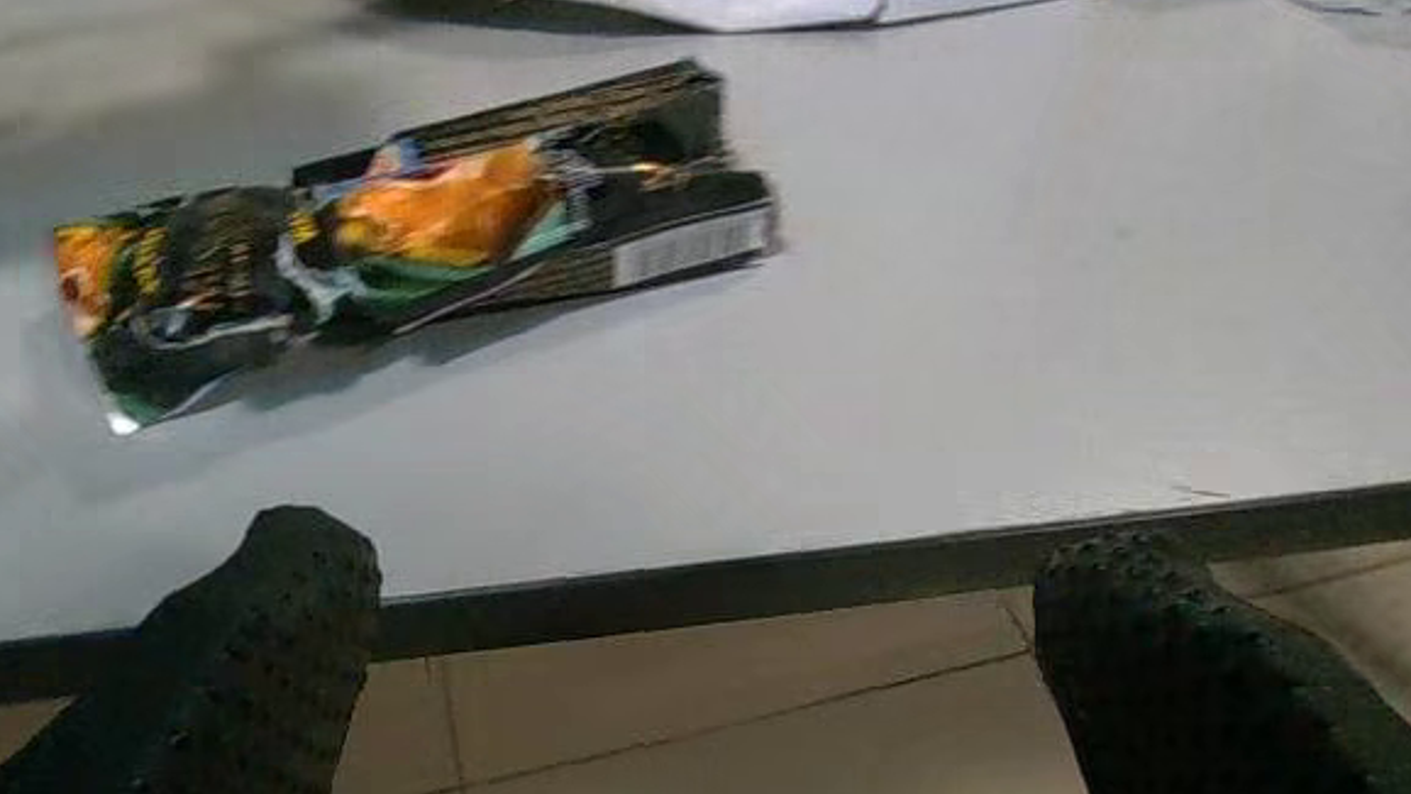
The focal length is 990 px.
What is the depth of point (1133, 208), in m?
0.20
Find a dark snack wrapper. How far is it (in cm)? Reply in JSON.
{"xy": [604, 186], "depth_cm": 17.1}
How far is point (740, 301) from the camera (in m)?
0.19
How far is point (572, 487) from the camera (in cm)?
16.0
